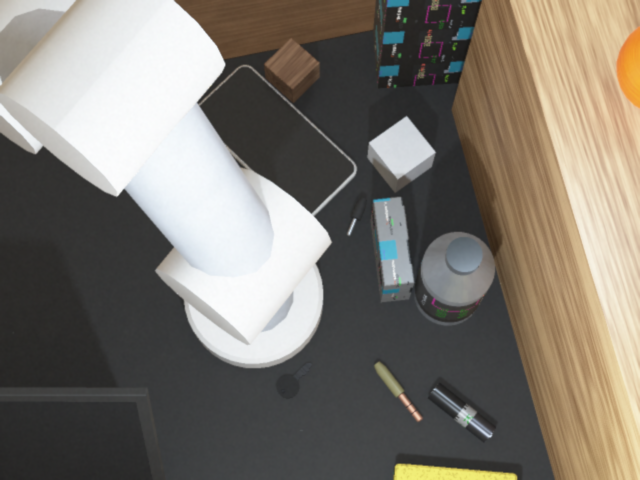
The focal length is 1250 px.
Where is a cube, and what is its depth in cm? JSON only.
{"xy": [292, 70], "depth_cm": 119.5}
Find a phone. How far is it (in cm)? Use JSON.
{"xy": [276, 139], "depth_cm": 120.9}
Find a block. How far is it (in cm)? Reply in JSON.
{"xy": [401, 154], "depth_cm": 116.7}
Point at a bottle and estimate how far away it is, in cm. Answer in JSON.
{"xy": [453, 278], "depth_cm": 105.1}
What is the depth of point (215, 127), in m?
1.21
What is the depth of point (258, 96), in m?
1.22
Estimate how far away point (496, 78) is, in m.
1.00
